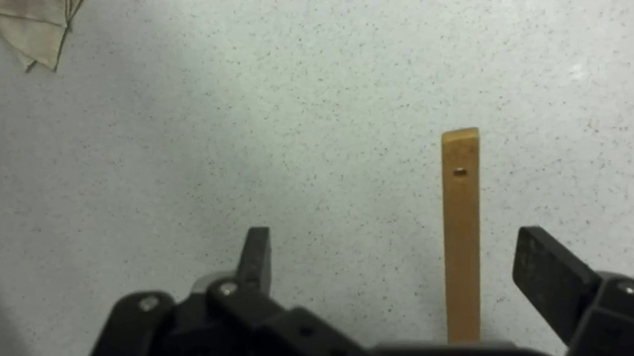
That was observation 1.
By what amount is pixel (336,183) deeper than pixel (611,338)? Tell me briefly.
Pixel (336,183) is 9.4 inches farther back.
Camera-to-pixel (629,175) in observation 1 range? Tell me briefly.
About 10.9 inches from the camera.
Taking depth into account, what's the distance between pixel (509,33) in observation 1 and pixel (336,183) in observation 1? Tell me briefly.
About 5.8 inches.
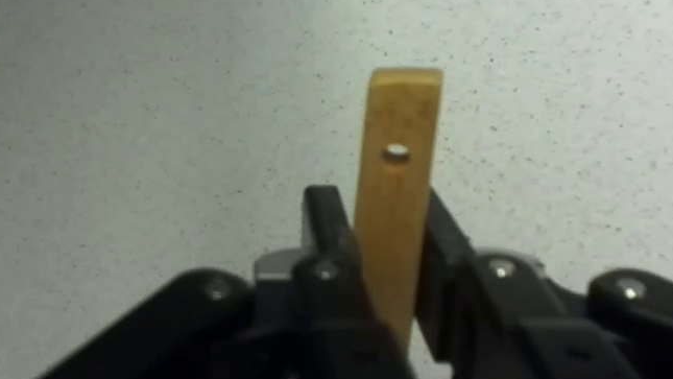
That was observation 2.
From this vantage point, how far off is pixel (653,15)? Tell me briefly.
13.2 inches.
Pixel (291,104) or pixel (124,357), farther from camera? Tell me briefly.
That would be pixel (291,104).
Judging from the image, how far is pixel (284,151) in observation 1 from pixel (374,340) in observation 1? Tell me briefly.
Around 6.0 inches, point to point.
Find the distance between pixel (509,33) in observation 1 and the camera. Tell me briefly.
Estimated at 11.4 inches.
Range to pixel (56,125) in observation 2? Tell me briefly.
Looks like 17.7 inches.
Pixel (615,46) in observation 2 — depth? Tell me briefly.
It's roughly 13.3 inches from the lens.
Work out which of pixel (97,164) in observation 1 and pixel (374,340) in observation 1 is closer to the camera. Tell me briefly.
The closer one is pixel (374,340) in observation 1.
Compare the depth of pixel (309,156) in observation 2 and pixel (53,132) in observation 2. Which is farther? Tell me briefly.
Pixel (53,132) in observation 2 lies farther out.
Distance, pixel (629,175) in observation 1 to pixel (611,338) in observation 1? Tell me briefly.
My estimate is 9.1 inches.
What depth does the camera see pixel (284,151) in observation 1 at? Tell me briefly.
Estimated at 13.4 inches.
